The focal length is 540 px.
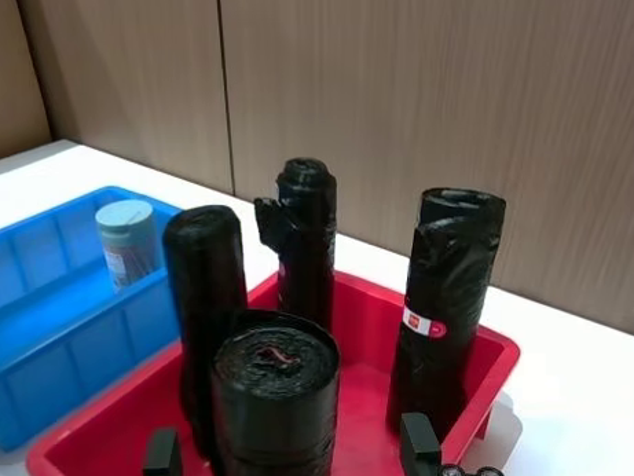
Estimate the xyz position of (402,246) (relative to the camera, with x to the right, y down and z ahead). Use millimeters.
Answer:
(86, 10, 562)

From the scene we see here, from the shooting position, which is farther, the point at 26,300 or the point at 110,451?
the point at 26,300

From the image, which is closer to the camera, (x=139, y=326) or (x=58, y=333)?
(x=58, y=333)

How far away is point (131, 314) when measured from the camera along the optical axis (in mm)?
387

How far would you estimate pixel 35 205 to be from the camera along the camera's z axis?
66.0 cm

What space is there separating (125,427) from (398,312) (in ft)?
0.622

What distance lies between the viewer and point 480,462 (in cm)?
34.5

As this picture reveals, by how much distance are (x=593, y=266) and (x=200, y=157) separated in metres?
0.456

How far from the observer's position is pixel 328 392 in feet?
0.589

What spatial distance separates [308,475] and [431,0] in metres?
0.386

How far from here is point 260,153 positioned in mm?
622

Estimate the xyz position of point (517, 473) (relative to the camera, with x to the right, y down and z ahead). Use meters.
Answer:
(0.125, 0.148, 0.339)

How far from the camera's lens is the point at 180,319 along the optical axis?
0.287 meters

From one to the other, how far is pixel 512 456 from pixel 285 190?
22.5 centimetres

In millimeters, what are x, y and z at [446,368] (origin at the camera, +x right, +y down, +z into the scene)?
(76, 77, 322)

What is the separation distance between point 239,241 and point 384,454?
172mm

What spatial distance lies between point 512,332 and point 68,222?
0.412 metres

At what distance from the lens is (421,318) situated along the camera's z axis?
31.5cm

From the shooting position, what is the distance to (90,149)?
821 mm

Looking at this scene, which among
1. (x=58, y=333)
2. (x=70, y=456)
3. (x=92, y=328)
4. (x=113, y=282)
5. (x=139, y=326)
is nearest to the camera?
(x=70, y=456)

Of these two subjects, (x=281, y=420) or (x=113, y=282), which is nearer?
(x=281, y=420)

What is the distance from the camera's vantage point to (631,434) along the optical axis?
36.8cm

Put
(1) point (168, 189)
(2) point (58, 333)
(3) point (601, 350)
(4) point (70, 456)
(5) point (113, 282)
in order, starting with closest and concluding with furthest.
(4) point (70, 456), (2) point (58, 333), (3) point (601, 350), (5) point (113, 282), (1) point (168, 189)
